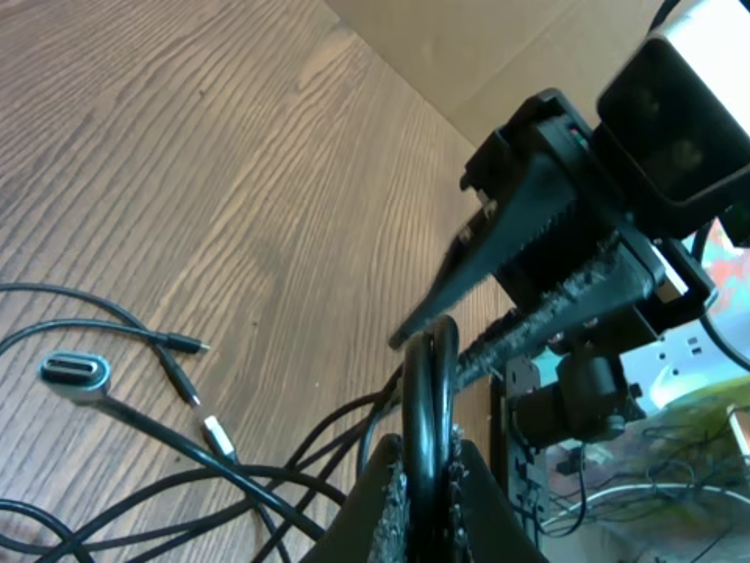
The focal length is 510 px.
(1) What distance along the pointing axis separates the jaws from the silver-tipped plug at (210, 433), in inches? A rough figure will do. Reply in plain English.
Solution: 8 in from the fingertips.
(2) left or right of the jaws: the silver-tipped plug at (210, 433)
Reply in plain English.
Solution: Hmm, left.
